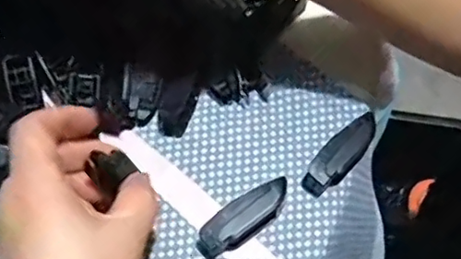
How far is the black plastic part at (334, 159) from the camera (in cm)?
33.2
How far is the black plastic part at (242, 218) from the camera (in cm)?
31.7
